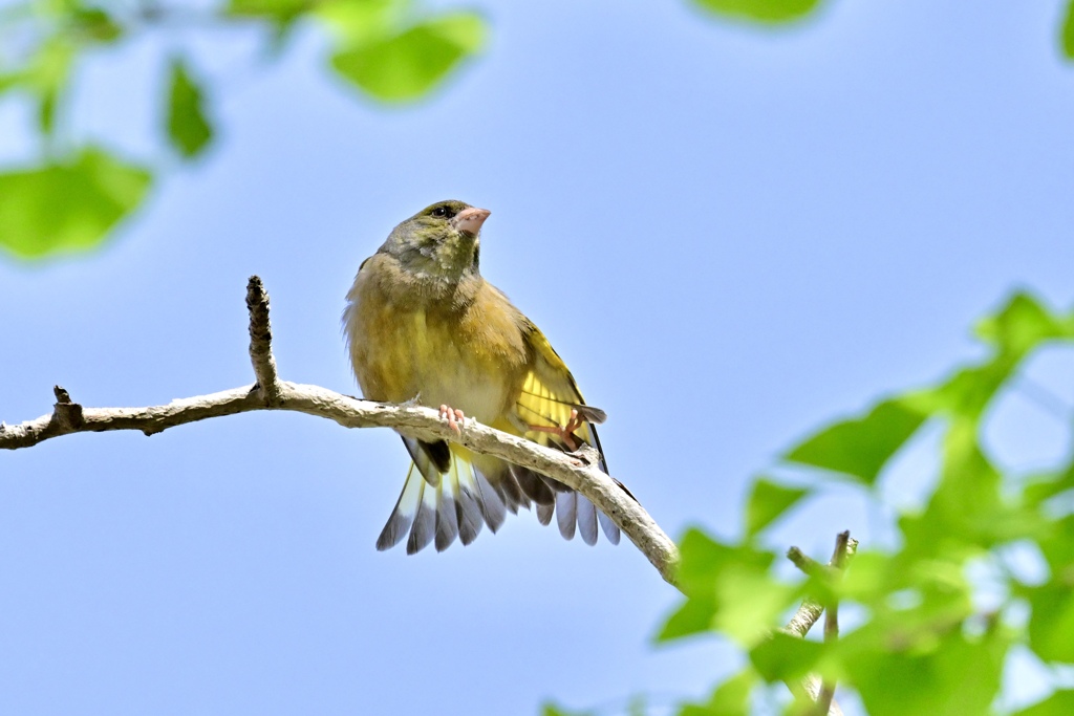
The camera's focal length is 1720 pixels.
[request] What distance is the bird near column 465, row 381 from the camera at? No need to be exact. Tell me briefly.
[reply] 21 inches from the camera.
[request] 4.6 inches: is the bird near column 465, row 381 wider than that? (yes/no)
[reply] no
